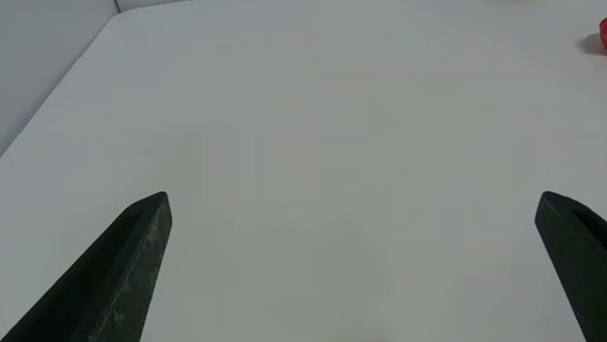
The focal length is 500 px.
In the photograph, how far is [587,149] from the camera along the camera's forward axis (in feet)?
1.011

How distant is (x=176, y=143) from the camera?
0.376 metres

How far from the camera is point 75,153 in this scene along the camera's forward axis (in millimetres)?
387

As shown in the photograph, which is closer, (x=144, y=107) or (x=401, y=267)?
(x=401, y=267)

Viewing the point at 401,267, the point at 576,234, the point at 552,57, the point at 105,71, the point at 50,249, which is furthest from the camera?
the point at 105,71

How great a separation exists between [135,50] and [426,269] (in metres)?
0.388

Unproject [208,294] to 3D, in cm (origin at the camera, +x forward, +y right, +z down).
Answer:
(26.4, -5.1, 6.6)

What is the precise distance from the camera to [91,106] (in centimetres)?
44.0

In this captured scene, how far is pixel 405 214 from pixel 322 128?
0.104 m

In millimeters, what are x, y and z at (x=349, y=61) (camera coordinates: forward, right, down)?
(434, 40, -91)

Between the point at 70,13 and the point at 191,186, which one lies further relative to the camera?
the point at 70,13

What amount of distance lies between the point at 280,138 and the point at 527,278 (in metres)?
0.190

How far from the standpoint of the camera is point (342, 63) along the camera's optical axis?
0.434 meters

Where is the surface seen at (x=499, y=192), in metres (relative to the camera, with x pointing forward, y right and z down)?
(0.290, 0.114, 0.013)

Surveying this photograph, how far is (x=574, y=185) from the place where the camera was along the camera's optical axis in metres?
0.286

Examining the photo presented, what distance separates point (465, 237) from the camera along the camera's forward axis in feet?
0.879

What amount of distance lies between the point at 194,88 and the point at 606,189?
318 mm

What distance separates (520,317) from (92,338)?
0.680 feet

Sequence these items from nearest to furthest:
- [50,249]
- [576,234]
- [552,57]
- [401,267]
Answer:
[576,234] < [401,267] < [50,249] < [552,57]

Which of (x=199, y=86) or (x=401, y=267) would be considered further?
(x=199, y=86)

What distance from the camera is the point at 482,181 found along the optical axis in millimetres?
299

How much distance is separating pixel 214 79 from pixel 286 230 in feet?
0.660

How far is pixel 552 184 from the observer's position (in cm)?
28.9
